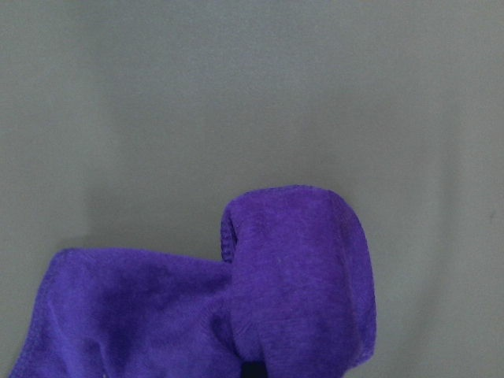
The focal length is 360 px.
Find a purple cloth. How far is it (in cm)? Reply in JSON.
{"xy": [286, 303], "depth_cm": 13.9}
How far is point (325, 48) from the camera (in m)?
0.177
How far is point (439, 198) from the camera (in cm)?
19.1
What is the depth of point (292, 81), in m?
0.179
